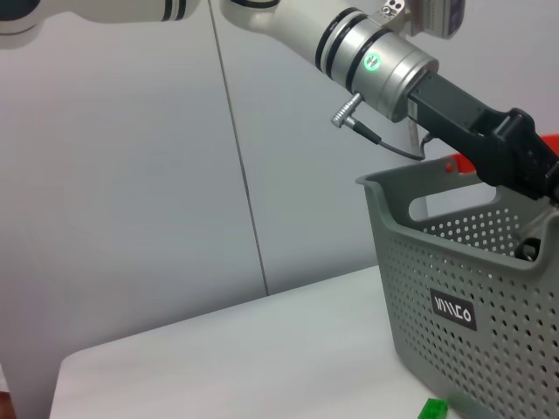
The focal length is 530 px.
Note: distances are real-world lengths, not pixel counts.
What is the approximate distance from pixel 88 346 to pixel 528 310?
2.136 ft

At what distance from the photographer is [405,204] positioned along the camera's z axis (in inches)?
22.86

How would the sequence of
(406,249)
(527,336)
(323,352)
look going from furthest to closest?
(323,352) → (406,249) → (527,336)

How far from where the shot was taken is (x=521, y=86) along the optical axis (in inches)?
30.14

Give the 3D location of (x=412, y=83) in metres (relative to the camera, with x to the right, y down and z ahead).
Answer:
(0.104, -0.105, 0.435)

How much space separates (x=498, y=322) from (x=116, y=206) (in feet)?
1.908

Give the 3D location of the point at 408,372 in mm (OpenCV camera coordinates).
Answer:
(125, 163, 541)

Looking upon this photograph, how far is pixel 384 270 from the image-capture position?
531mm

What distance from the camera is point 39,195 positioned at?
0.754 metres

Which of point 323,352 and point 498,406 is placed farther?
point 323,352

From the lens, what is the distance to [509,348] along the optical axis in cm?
36.6

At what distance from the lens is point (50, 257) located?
76.7 cm

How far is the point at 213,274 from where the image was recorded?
0.846 metres

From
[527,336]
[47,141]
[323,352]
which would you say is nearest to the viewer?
[527,336]

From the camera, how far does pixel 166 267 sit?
82.0 centimetres

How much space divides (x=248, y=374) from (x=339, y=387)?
0.378 ft

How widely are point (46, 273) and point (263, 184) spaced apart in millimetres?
346

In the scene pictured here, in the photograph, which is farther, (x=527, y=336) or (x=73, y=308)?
(x=73, y=308)

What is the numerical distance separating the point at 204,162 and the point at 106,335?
11.81 inches

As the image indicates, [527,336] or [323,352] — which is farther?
[323,352]

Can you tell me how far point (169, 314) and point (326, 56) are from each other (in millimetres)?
517

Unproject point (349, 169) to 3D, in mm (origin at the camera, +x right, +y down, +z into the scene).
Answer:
(109, -71, 886)

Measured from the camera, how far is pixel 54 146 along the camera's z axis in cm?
75.2
